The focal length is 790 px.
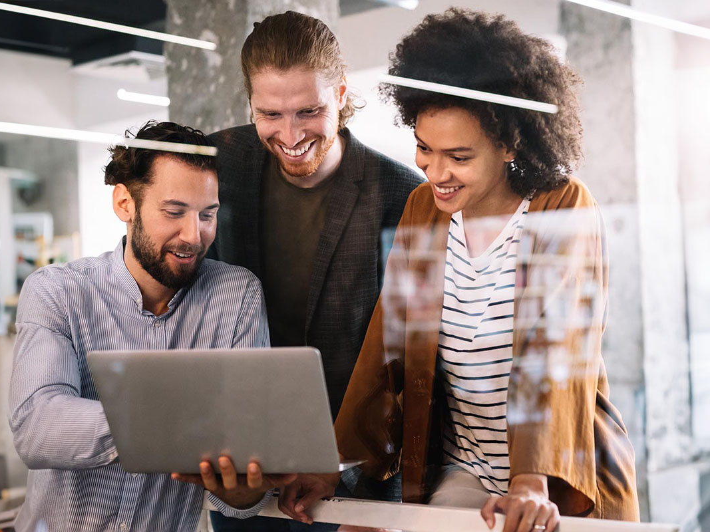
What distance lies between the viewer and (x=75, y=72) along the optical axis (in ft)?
6.57

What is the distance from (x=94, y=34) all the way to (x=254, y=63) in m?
0.51

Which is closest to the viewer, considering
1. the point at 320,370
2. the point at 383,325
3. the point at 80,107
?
the point at 320,370

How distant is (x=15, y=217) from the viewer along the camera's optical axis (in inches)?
78.0

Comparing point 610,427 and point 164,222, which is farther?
point 164,222

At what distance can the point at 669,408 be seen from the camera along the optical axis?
4.63ft

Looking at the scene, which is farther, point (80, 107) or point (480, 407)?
point (80, 107)

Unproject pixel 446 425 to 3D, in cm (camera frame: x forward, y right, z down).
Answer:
(154, 18, 31)

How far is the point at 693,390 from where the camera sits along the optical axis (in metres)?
1.40

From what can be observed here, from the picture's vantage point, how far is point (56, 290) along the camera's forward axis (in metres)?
1.77

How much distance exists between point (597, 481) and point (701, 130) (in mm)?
657

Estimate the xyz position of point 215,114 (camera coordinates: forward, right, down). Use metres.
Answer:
(1.86, -0.33, -0.36)

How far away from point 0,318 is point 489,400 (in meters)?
1.24

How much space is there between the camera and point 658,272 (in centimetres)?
141

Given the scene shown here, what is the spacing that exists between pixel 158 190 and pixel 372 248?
0.50 m

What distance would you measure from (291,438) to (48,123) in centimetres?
112

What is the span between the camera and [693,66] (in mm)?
1431

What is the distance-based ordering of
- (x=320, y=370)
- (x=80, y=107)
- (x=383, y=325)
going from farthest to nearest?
1. (x=80, y=107)
2. (x=383, y=325)
3. (x=320, y=370)

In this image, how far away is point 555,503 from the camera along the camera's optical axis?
141 cm

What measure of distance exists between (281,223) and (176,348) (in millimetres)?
361

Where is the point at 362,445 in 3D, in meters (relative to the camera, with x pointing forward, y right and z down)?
(1.64, 0.02, 0.37)

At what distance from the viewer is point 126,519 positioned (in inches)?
68.2

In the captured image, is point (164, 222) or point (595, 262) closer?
point (595, 262)
